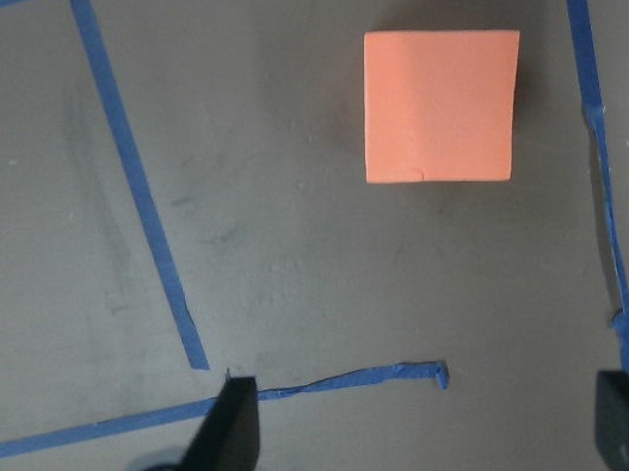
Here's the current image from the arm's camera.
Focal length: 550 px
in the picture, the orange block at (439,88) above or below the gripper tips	Above.
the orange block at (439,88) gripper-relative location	0.01 m right, then 0.09 m up, then 0.07 m forward.
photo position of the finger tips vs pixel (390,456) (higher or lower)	Higher.
